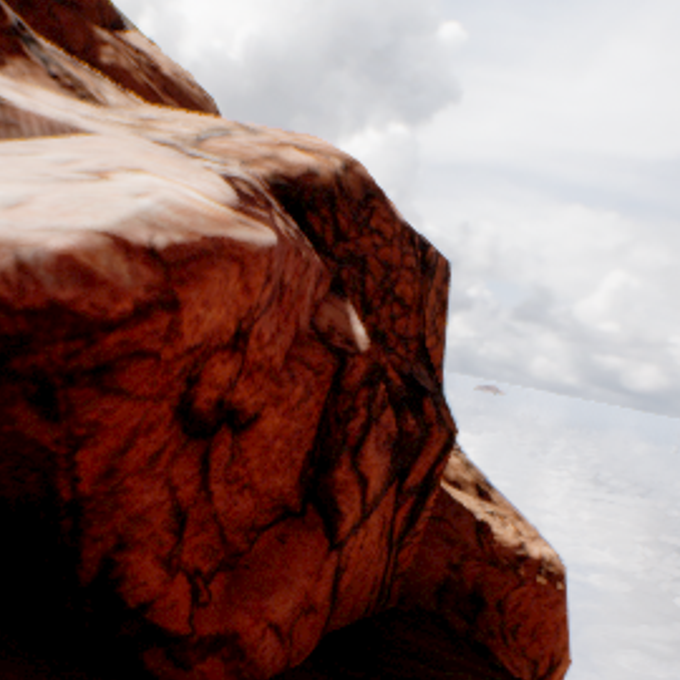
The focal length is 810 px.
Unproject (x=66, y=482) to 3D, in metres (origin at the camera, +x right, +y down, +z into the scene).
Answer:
(-2.74, 1.40, 7.73)

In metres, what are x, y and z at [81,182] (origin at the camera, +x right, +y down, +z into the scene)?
(-2.86, -1.68, 9.14)

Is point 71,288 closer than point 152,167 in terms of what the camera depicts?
Yes

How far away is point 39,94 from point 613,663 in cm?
5983

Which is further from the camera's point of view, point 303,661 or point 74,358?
point 303,661

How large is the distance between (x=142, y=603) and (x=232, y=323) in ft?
10.7

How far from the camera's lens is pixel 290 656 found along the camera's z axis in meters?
10.6

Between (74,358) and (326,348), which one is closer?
(74,358)

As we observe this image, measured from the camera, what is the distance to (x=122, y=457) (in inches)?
317

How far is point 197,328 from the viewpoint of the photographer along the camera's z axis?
8.19 m

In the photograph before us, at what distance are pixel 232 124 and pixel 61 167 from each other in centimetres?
786

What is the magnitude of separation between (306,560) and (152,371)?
4299mm

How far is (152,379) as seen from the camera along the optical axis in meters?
7.87

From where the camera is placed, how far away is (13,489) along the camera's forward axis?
764 cm

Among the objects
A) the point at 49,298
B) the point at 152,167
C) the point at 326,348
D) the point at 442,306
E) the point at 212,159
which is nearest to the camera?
the point at 49,298

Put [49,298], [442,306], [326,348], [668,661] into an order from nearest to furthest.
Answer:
[49,298] → [326,348] → [442,306] → [668,661]

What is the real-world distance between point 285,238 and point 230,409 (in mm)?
2360

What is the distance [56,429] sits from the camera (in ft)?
24.4

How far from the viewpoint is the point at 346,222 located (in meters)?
14.8

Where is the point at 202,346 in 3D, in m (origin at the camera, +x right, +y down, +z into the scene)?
(-1.43, 0.08, 8.37)

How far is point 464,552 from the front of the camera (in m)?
19.6

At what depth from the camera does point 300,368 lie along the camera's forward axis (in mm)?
11050

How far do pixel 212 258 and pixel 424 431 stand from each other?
22.0 ft
